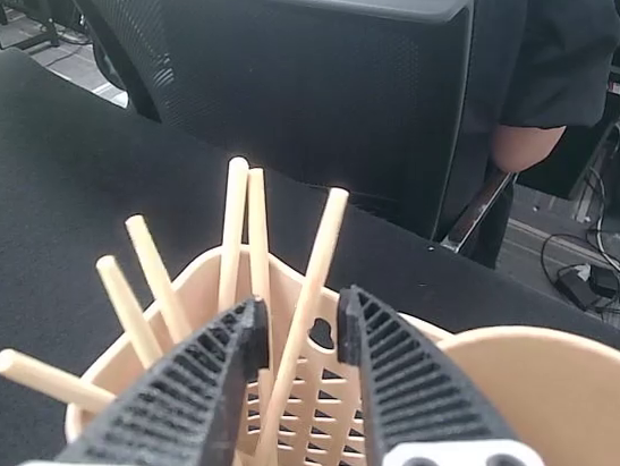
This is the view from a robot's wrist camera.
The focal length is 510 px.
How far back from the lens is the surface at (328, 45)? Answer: Roughly 0.357 m.
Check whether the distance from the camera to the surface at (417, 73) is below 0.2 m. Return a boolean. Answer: False
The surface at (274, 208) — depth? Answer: Roughly 0.404 m.
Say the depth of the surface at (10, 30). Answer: Roughly 1.937 m.
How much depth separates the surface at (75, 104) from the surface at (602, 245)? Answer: Roughly 0.861 m.
